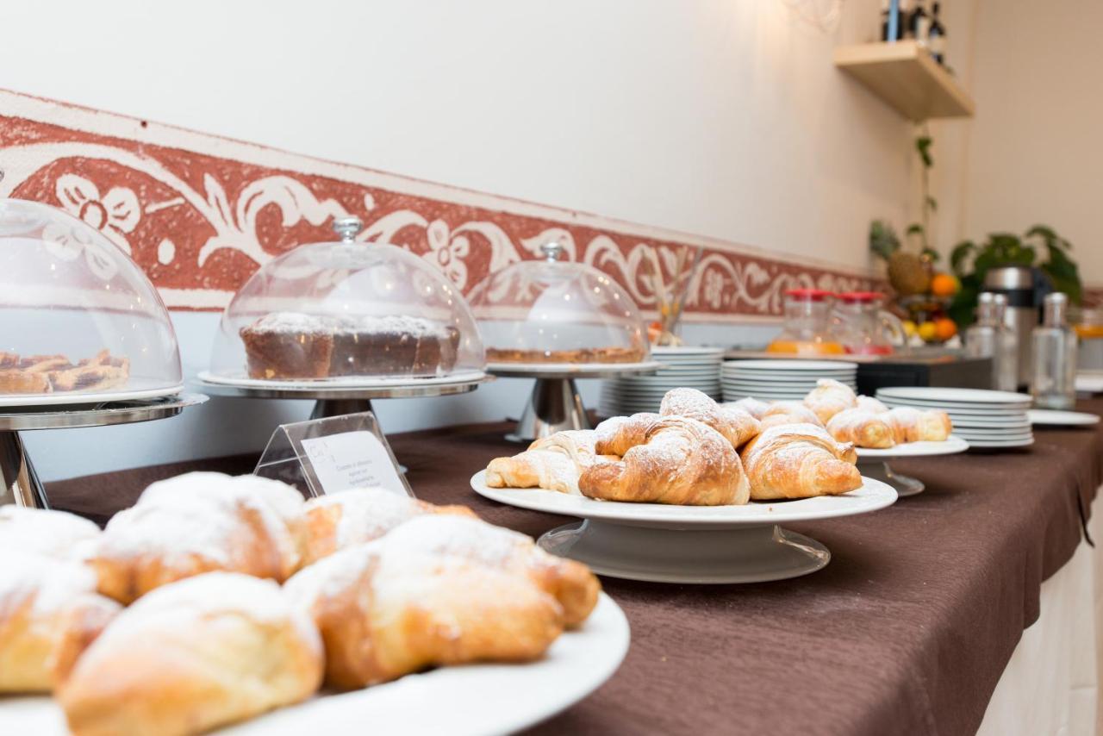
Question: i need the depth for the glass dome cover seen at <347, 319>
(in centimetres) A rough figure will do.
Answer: 143

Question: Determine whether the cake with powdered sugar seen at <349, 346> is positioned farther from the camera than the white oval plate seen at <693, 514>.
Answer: yep

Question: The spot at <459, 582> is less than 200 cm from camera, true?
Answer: yep

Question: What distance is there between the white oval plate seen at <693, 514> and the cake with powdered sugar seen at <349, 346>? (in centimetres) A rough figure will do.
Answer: 53

